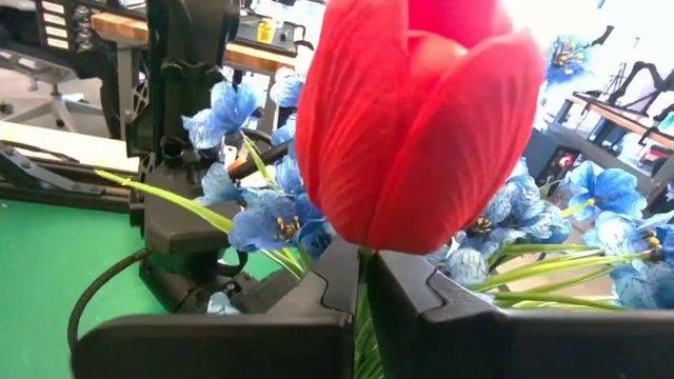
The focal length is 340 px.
* **the spot at pixel 414,66 z-depth:** 0.061 metres
* **deeper object, the spot at pixel 358,246 vs the spot at pixel 121,148:** The spot at pixel 121,148
* **Euclidean distance the spot at pixel 358,246 to the spot at pixel 358,210:** 0.019 metres
* **distance from camera to the spot at pixel 451,173:** 0.066 metres
* **the spot at pixel 73,30-the spot at pixel 170,285 closer to camera:** The spot at pixel 170,285
